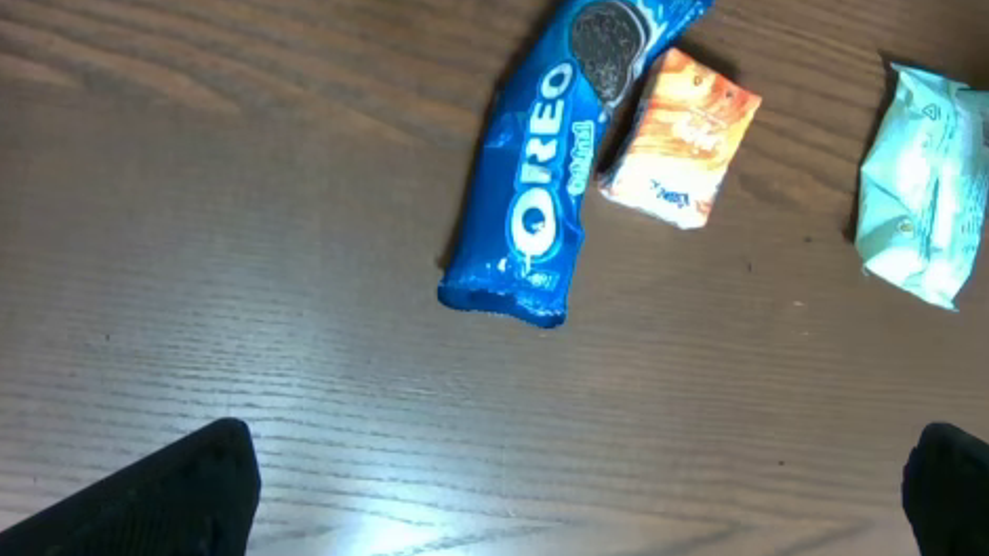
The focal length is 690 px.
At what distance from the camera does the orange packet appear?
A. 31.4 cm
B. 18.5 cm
A
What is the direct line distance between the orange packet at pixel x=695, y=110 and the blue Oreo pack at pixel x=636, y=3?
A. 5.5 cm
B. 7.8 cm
A
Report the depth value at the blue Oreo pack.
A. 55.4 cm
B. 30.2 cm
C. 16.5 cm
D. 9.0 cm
B
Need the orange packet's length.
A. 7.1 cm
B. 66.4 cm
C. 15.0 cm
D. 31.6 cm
A
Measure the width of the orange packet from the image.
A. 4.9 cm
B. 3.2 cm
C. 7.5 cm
A
